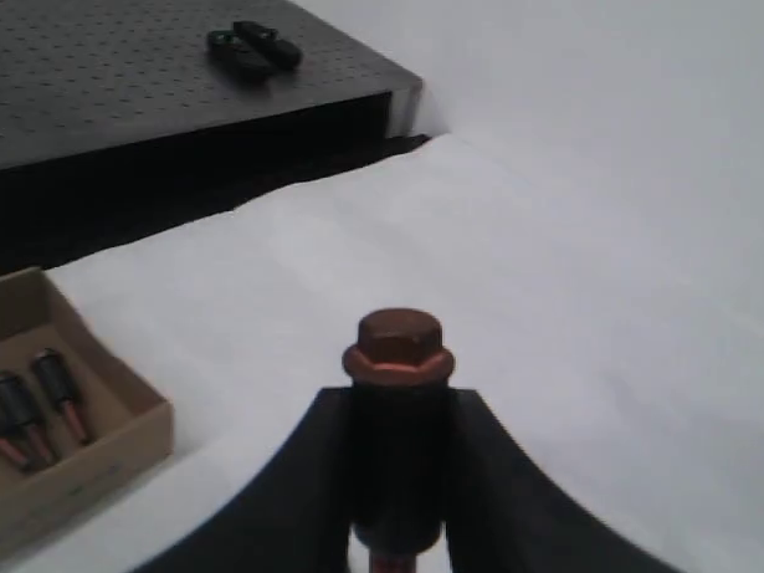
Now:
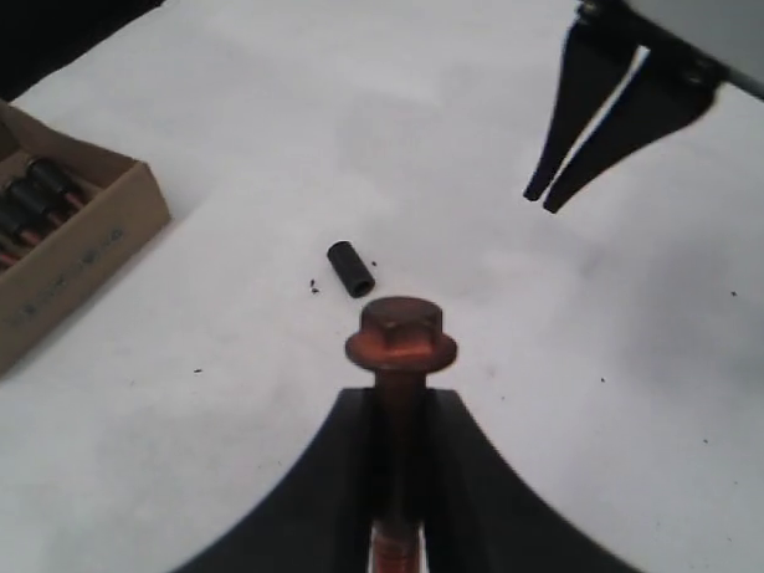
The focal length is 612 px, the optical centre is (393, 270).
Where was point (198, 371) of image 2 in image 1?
out of view
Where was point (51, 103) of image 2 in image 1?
[98, 272]
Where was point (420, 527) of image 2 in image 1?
on the gripper
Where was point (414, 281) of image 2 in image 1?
out of view
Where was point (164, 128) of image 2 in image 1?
[196, 336]
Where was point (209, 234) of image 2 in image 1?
[200, 482]
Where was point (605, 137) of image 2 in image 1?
moved
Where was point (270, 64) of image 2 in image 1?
[317, 296]
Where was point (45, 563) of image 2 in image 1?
out of view
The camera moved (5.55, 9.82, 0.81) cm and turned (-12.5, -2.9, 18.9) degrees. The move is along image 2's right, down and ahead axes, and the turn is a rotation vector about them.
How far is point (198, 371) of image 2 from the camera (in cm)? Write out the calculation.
Same point in image 1: out of view, so can't triangulate
Depth ≈ 33.9 cm
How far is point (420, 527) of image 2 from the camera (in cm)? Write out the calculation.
Same point in image 1: it moves with the camera, so can't triangulate
Depth ≈ 11.1 cm
